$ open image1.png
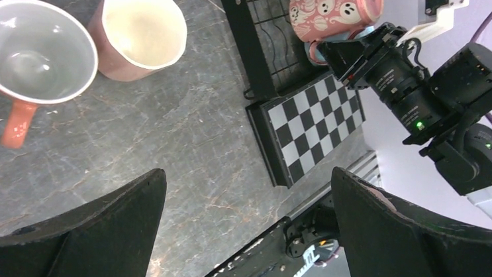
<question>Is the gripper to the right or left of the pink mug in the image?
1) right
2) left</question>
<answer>2</answer>
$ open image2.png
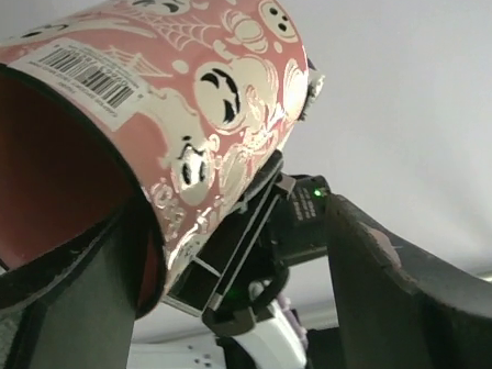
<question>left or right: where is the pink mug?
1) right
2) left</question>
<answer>2</answer>
